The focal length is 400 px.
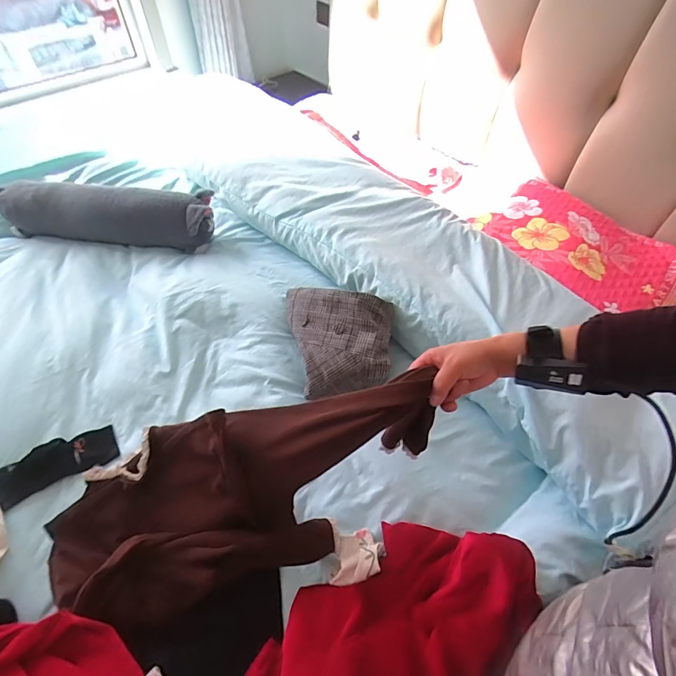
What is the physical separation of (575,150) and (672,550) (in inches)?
62.21

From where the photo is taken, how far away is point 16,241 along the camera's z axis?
1.120 meters

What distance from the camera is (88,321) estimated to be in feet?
2.988

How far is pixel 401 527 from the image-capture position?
64.9 centimetres

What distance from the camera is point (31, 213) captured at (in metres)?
1.087

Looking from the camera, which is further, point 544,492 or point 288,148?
point 288,148

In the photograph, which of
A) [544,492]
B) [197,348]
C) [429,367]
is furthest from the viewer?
[197,348]

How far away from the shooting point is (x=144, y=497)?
64.8cm

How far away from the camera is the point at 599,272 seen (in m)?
1.007

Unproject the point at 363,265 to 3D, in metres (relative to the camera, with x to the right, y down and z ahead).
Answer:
(0.056, -0.159, 0.882)

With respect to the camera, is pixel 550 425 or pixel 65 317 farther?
pixel 65 317

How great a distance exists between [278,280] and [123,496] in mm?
560

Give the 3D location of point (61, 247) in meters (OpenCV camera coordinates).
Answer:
(-0.750, -0.245, 1.092)

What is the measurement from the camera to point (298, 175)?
1.097 m

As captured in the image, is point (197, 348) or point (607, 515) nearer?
point (607, 515)

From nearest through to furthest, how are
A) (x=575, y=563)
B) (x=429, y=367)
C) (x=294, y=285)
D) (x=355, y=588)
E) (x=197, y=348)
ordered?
(x=429, y=367)
(x=355, y=588)
(x=575, y=563)
(x=197, y=348)
(x=294, y=285)

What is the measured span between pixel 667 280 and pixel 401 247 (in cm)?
70.0

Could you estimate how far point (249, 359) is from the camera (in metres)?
0.856

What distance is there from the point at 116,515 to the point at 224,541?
198 millimetres

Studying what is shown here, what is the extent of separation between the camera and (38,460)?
2.315 ft

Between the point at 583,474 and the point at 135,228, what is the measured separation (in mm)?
1161

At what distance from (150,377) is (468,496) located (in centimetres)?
65.8

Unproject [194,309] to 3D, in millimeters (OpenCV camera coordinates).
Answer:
(-328, -66, 919)
